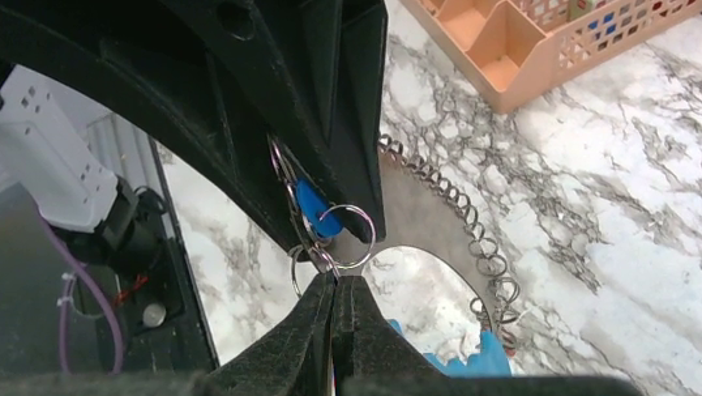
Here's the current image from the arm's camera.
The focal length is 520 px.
**How far must the jaws travel forward to reach the level of the dark blue key tag?**
2.0 cm.

**Does the ray from the fingers go within 3 cm of the dark blue key tag?
[a] Yes [b] No**
[a]

